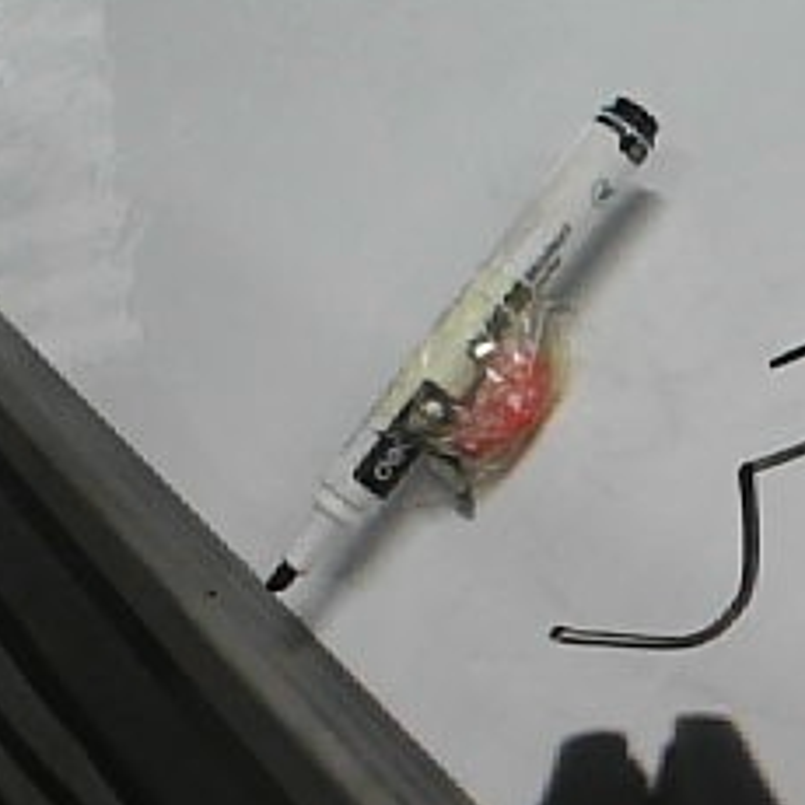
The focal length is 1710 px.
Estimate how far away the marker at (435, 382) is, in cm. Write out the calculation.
True size: about 13.9 cm
Opposite edges: (277, 589), (645, 109)
Size in the image = sqrt((645 - 277)^2 + (589 - 109)^2) = 605 px
Depth = focal length * true size / size in the image = 1710 * 13.9 / 605 = 39.3 cm
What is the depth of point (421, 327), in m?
0.437
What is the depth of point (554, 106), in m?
0.460
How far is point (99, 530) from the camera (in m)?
0.462
